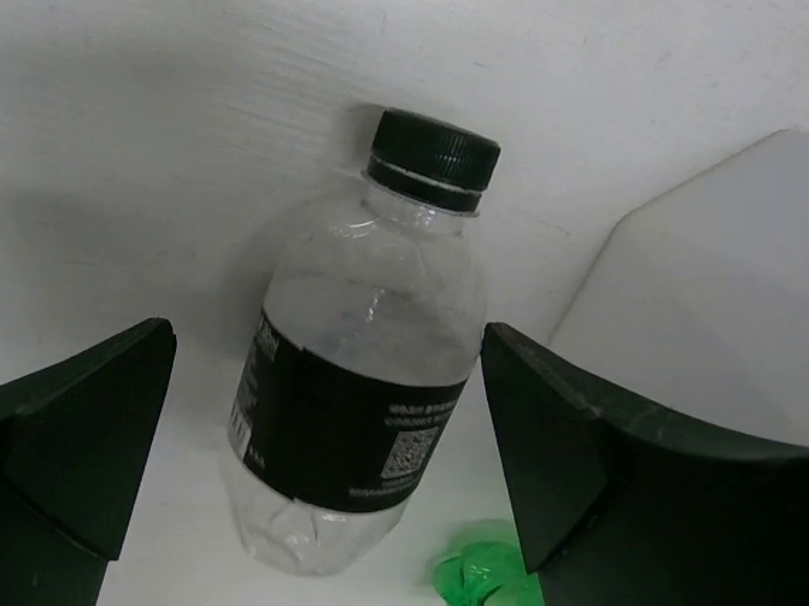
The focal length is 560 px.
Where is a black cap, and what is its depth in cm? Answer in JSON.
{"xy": [419, 148], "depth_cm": 13.4}
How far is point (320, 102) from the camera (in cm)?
15.2
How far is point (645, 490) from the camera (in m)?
0.068
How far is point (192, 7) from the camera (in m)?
0.133
